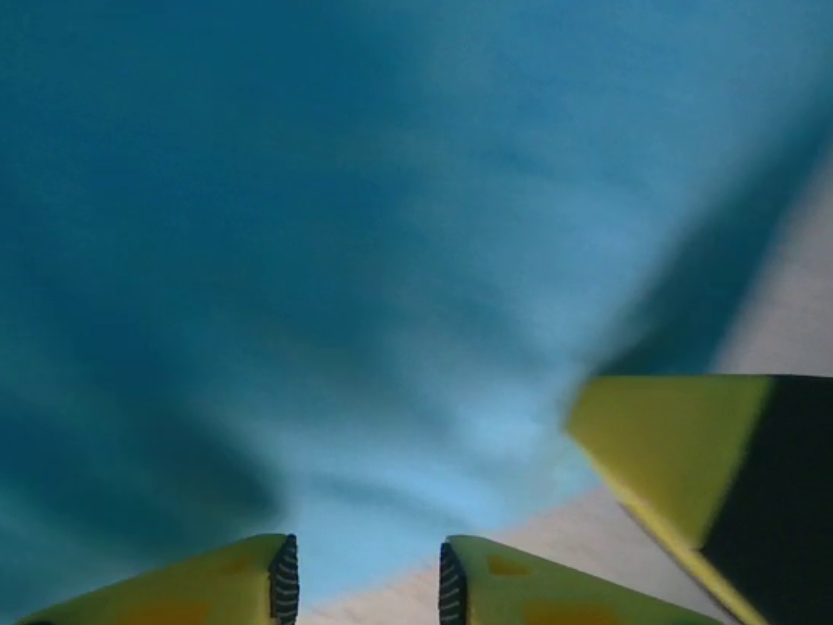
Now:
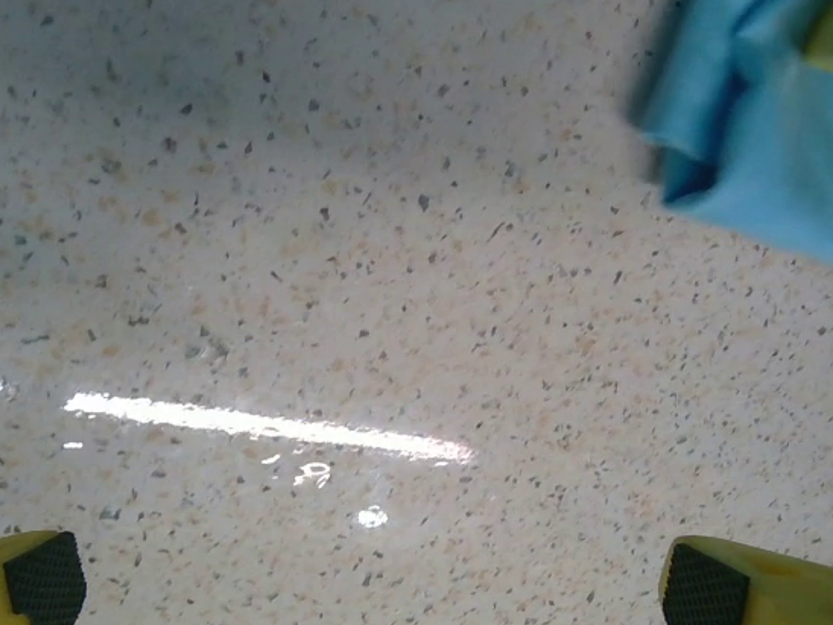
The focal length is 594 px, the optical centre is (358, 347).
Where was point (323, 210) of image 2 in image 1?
out of view
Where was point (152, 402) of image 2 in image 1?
out of view
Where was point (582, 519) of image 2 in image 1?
out of view
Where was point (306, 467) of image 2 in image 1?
out of view
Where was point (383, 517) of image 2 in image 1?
out of view
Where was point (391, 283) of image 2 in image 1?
out of view
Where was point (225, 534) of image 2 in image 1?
out of view
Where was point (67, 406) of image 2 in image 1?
out of view
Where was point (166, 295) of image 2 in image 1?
out of view
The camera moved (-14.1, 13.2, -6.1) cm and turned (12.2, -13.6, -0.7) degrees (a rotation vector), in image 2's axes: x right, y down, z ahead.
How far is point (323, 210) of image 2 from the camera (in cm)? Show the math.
Same point in image 1: out of view, so can't triangulate
Estimated depth ≈ 15.5 cm
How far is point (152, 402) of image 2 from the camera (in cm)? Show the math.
Same point in image 1: out of view, so can't triangulate
Estimated depth ≈ 15.8 cm
